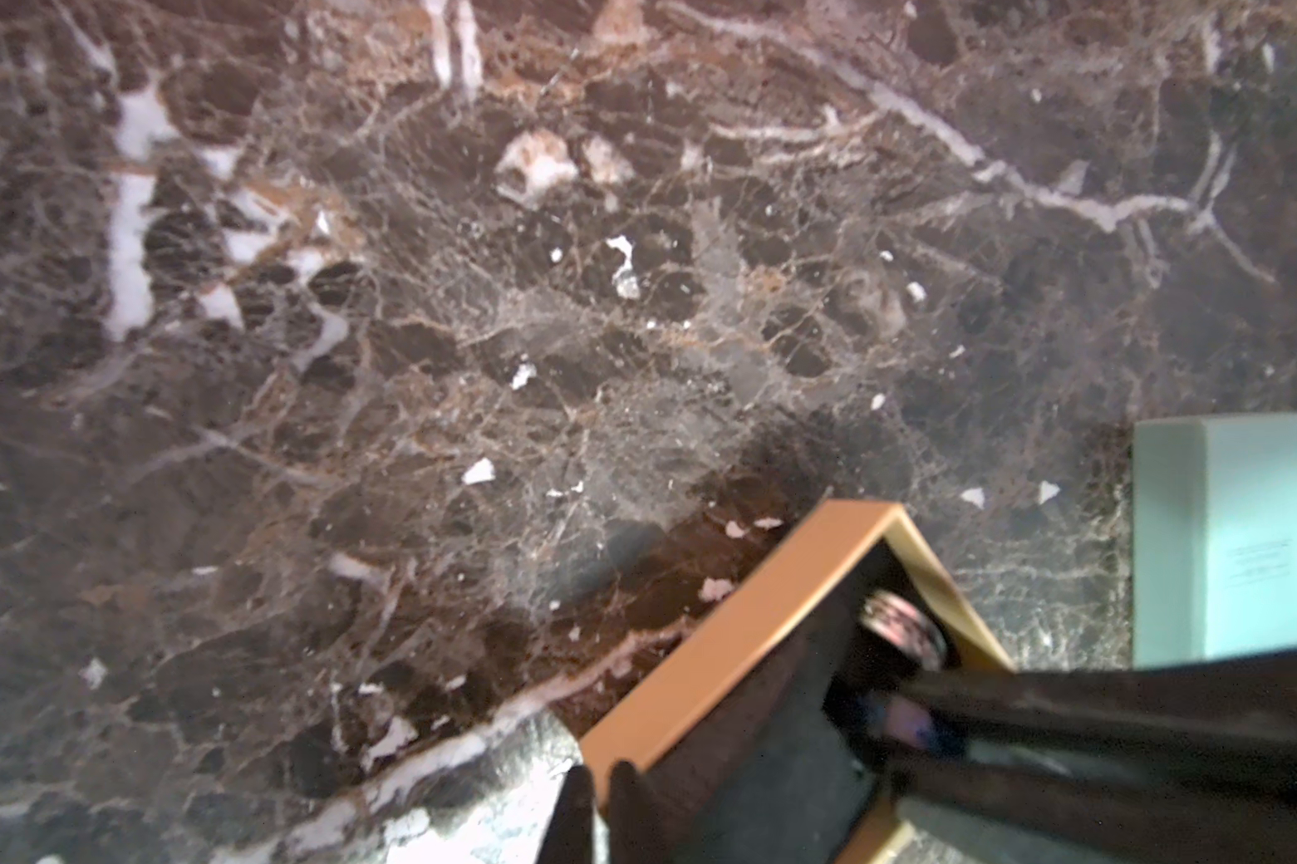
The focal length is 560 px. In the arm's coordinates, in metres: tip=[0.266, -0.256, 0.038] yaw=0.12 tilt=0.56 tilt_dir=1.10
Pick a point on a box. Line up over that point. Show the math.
Box: at (834, 537)
Going straight down, the gripper lands at: (556, 729)
Offset right in the picture ≈ 0.052 m
Offset up in the picture ≈ 0.038 m
Picture right, in the arm's axes = (cos(yaw), sin(yaw)) = (cos(0.12), sin(0.12)) = (0.993, 0.120)
Picture up, in the arm's axes = (-sin(yaw), cos(yaw)) = (-0.120, 0.993)
Move = offset right × picture right + offset up × picture up = 0.052 × (0.993, 0.120) + 0.038 × (-0.120, 0.993) = (0.047, 0.044) m
New position = tip + move = (0.266, -0.256) + (0.047, 0.044) = (0.313, -0.212) m
Distance to move = √(0.047² + 0.044²) = 0.064 m
Lined up before moving (within 0.02 m)? 0.064 ≥ 0.02, so no
